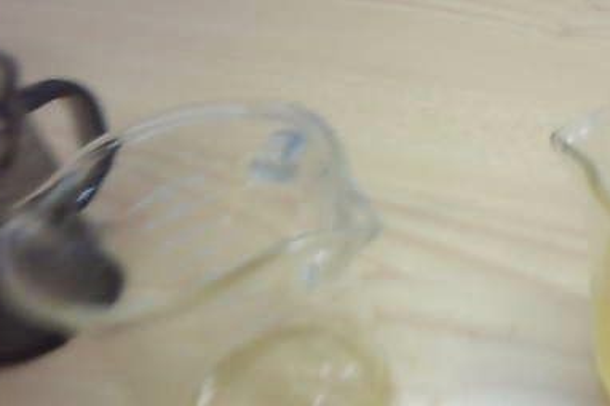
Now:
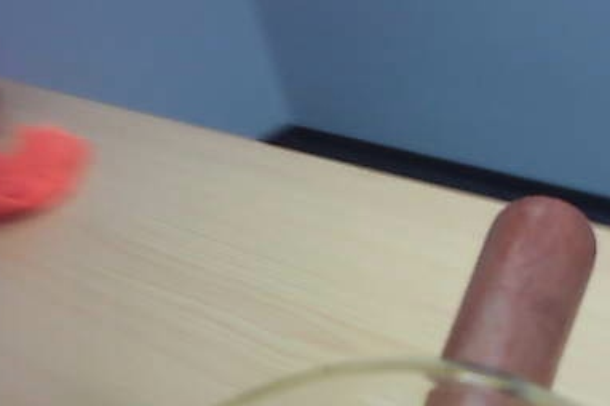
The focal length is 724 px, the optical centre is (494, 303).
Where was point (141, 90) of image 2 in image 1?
out of view
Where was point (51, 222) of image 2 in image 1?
out of view
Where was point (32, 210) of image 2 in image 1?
out of view
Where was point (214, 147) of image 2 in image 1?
out of view
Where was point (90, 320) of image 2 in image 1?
out of view
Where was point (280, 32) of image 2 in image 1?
out of view
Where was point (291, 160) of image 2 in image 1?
out of view
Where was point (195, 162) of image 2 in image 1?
out of view
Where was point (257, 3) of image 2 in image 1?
out of view
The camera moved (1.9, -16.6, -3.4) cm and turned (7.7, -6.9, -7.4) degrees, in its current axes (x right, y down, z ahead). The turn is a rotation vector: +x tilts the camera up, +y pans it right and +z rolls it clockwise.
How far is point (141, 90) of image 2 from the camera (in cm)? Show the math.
Match in image 1: out of view, so can't triangulate
Depth ≈ 205.5 cm
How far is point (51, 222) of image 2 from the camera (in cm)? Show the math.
Match in image 1: out of view, so can't triangulate
Depth ≈ 62.6 cm
